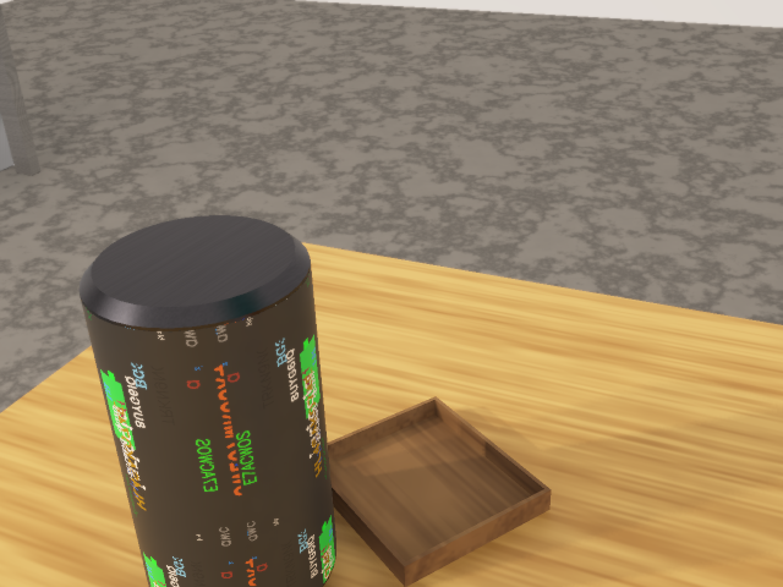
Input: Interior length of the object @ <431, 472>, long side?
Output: 0.069 m
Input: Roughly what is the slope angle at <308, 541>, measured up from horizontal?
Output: 90°
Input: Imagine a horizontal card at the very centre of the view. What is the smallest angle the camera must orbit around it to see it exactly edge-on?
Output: 29°
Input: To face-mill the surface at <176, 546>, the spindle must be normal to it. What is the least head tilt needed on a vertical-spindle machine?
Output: 90°
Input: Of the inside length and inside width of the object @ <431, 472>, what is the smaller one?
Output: 0.062 m
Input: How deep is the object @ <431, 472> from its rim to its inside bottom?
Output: 0.008 m
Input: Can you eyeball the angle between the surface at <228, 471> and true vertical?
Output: 0°
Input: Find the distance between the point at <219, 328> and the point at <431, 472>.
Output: 0.148 m
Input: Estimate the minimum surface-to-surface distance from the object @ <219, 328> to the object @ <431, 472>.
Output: 0.007 m
